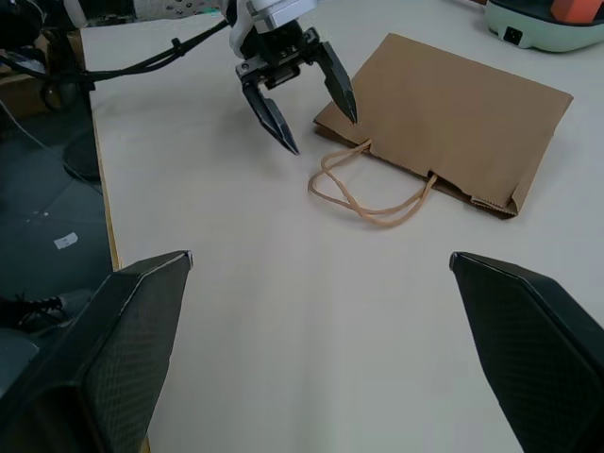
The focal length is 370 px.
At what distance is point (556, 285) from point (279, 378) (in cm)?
18.2

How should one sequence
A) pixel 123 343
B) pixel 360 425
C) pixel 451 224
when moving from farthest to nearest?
1. pixel 451 224
2. pixel 360 425
3. pixel 123 343

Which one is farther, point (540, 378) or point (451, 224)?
point (451, 224)

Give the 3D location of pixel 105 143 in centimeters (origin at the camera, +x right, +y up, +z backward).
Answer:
(-18.9, 8.1, -36.5)

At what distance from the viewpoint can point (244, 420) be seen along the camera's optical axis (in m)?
0.206

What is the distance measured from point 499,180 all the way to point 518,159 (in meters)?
0.035

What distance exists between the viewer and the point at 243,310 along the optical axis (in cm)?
25.2

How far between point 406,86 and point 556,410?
37.9 cm

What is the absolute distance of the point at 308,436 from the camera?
0.201 m

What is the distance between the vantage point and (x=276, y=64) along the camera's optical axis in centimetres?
30.7

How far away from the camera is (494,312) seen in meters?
0.081

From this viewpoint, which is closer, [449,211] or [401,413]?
[401,413]

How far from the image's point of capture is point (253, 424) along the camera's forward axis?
20.5 centimetres

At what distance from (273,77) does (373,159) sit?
0.118m

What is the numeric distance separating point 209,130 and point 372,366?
0.271 meters

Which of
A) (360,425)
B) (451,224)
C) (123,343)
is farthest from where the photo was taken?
(451,224)

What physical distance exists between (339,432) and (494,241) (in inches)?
7.45

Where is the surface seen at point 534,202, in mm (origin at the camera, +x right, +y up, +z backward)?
(209, 20, -325)

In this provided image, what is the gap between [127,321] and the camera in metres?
0.065

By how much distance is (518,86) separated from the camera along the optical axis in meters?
0.369

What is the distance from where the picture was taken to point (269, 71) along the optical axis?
1.031 ft

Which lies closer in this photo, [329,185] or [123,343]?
[123,343]

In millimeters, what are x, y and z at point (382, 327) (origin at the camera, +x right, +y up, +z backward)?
(56, -67, -244)
